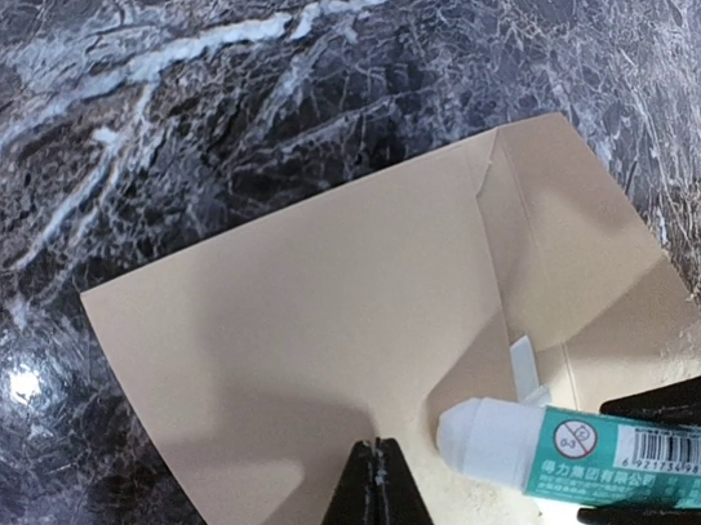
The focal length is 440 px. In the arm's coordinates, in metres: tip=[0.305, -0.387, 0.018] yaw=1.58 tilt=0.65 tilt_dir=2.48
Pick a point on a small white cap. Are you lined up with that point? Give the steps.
Small white cap: at (487, 436)
Spot straight below the gripper: (367, 449)
Gap right in the image ≈ 0.021 m
Gap up in the image ≈ 0.005 m
Image right, in the arm's axes = (cos(yaw), sin(yaw)) = (cos(1.58), sin(1.58)) = (-0.009, 1.000)
Image up, in the arm's axes = (-sin(yaw), cos(yaw)) = (-1.000, -0.009)
Move = gap right × image right + gap up × image up = 0.021 × (-0.009, 1.000) + 0.005 × (-1.000, -0.009) = (-0.005, 0.021) m
Target = tip + move = (0.305, -0.387) + (-0.005, 0.021) = (0.300, -0.366) m
Distance to move = √((-0.005)² + 0.021²) = 0.022 m
Lined up (within 0.02 m)? 0.022 ≥ 0.02, so no
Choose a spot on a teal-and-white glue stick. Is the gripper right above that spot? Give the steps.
Teal-and-white glue stick: at (590, 459)
Spot straight below the gripper: (367, 449)
Gap right in the image ≈ 0.035 m
Gap up in the image ≈ 0.002 m
Image right, in the arm's axes = (cos(yaw), sin(yaw)) = (cos(1.58), sin(1.58)) = (-0.009, 1.000)
Image up, in the arm's axes = (-sin(yaw), cos(yaw)) = (-1.000, -0.009)
Move = gap right × image right + gap up × image up = 0.035 × (-0.009, 1.000) + 0.002 × (-1.000, -0.009) = (-0.002, 0.035) m
Target = tip + move = (0.305, -0.387) + (-0.002, 0.035) = (0.303, -0.352) m
Distance to move = √((-0.002)² + 0.035²) = 0.035 m
Lined up (within 0.02 m)? 0.035 ≥ 0.02, so no
